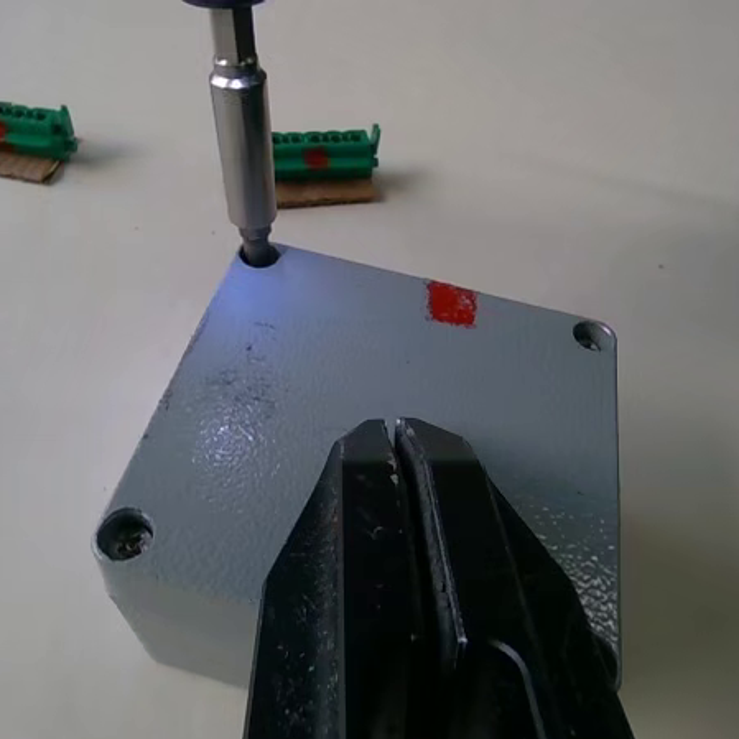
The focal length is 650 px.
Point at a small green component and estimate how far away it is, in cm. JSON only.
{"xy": [303, 155], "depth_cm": 21.7}
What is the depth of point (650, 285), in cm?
22.0
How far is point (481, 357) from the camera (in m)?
0.12
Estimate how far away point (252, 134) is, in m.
0.11
